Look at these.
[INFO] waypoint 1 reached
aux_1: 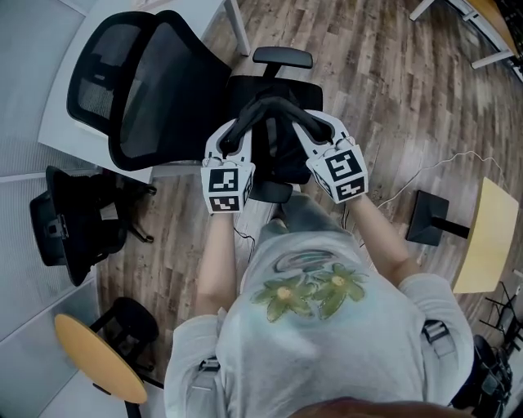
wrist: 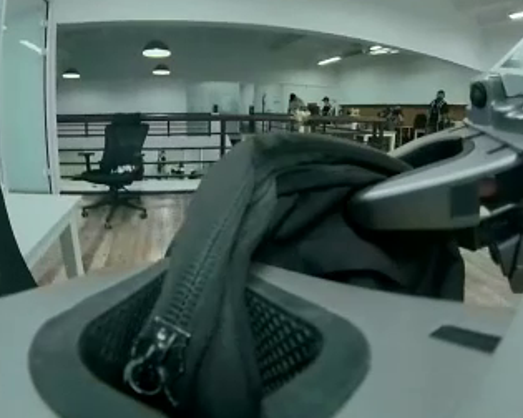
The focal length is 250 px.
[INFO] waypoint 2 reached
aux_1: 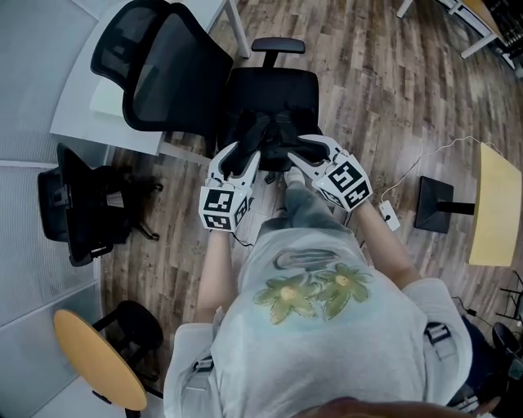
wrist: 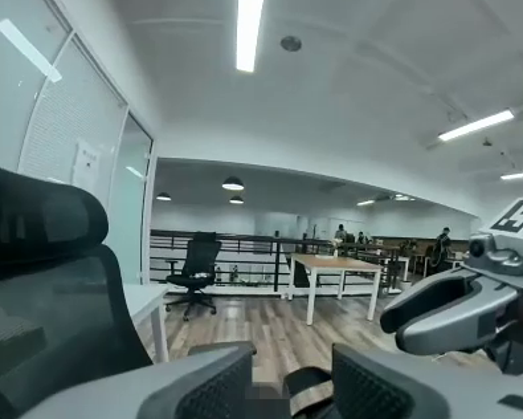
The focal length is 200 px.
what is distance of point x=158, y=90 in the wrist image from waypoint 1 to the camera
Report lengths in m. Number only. 3.58
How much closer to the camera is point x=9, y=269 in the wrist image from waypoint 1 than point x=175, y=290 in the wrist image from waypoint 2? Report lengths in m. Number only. 2.58
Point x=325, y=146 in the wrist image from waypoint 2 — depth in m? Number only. 3.24
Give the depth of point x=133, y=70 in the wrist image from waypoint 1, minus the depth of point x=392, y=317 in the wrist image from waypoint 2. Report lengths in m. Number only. 3.12
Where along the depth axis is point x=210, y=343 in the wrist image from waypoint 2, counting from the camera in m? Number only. 1.60
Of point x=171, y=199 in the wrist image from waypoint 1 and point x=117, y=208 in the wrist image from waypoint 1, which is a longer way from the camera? point x=171, y=199 in the wrist image from waypoint 1
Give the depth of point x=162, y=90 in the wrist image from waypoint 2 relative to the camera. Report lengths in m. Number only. 2.78
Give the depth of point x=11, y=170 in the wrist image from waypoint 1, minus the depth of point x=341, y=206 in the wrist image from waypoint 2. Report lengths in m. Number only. -3.38
